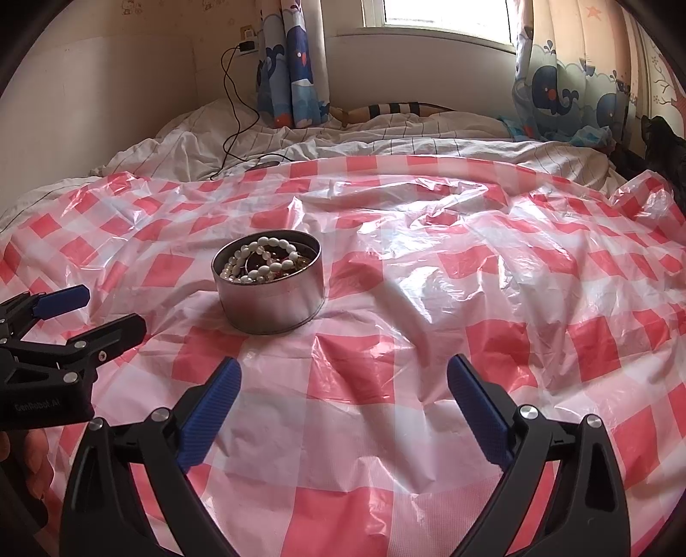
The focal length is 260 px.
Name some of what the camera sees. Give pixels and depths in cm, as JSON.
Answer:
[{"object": "checked sheet", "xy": [493, 300], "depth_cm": 18.0}, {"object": "round silver tin", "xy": [269, 306], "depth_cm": 19.3}]

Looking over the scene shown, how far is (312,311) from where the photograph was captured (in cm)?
21.7

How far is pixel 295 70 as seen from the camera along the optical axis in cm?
60.3

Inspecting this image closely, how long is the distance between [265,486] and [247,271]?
0.554ft

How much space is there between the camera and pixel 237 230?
12.08 inches

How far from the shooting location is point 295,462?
0.124 m

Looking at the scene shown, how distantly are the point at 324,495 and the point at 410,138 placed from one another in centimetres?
74.4

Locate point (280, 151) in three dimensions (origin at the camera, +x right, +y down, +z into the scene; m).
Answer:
(-0.167, -0.354, 0.609)

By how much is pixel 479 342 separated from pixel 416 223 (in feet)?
0.656

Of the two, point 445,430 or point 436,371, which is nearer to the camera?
point 445,430

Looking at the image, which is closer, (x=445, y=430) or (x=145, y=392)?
(x=445, y=430)

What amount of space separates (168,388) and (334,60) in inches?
42.67

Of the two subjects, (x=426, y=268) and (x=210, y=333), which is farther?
(x=426, y=268)

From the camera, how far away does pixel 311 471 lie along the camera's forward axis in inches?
4.73

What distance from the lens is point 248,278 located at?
20.5 cm

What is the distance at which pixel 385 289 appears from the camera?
21.6cm

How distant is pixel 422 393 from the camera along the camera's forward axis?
0.154m

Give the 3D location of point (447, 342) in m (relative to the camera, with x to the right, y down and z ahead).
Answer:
(0.071, 0.037, 0.168)
